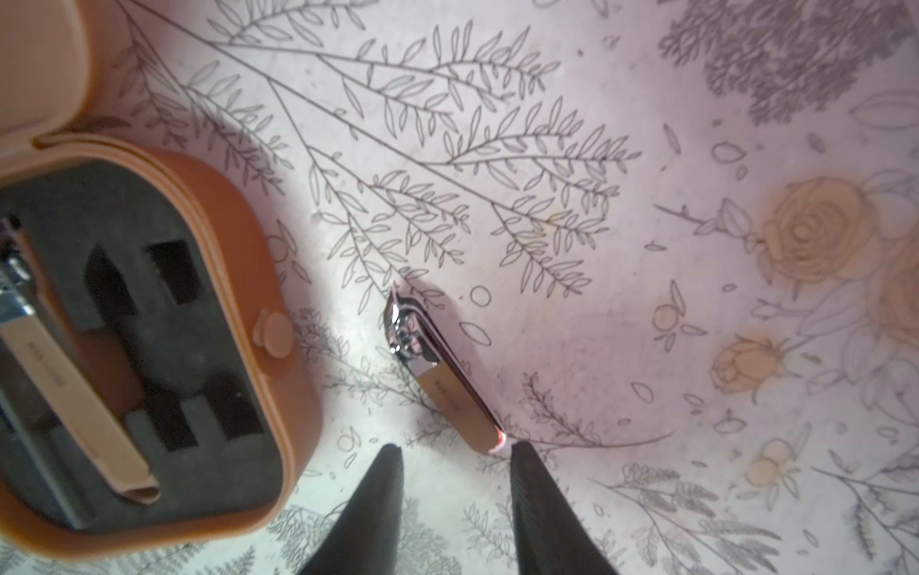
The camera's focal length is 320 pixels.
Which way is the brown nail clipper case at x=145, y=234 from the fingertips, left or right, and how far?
8.1 cm left
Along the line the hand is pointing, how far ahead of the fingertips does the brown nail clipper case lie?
about 1.6 cm
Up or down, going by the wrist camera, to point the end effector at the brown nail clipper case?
up
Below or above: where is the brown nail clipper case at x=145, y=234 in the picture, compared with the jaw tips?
above
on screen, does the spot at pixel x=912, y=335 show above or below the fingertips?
above
